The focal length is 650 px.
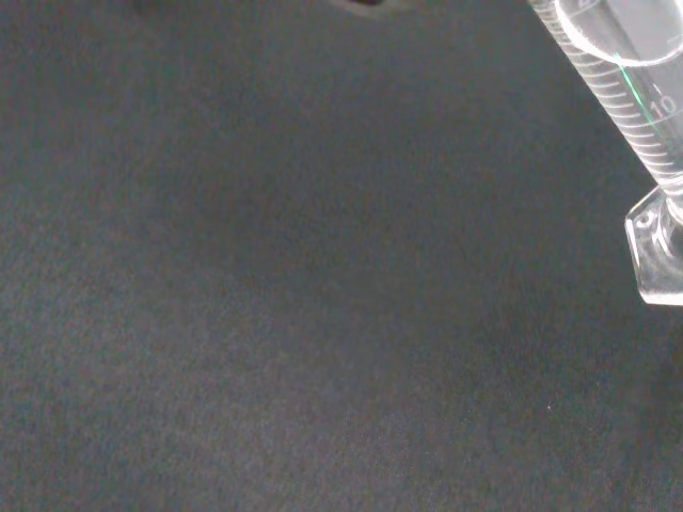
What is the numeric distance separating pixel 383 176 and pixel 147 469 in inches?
5.62

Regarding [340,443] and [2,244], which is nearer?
[340,443]

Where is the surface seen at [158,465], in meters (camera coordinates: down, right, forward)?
(0.079, -0.070, 0.248)

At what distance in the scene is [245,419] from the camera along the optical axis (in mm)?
245

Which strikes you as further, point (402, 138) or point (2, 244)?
point (2, 244)

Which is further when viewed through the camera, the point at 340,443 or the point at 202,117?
the point at 202,117

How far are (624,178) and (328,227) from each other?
0.108 metres

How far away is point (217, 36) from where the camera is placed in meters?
0.265

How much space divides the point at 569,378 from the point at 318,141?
12.7 centimetres

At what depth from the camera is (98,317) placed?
0.849 ft

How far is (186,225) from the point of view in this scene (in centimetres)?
25.7

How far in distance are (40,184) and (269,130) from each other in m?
0.098

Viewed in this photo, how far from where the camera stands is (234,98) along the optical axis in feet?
0.855

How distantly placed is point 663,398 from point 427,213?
0.336 ft

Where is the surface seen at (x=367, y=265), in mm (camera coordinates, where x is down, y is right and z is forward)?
(3, 9, 244)

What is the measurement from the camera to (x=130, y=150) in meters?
0.265

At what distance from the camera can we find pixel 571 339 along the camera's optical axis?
0.230 metres

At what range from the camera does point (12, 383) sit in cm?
26.1

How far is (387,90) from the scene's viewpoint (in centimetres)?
25.1

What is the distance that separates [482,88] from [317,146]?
0.066 meters

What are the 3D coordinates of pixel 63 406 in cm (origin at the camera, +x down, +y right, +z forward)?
(5.9, -11.0, 25.7)
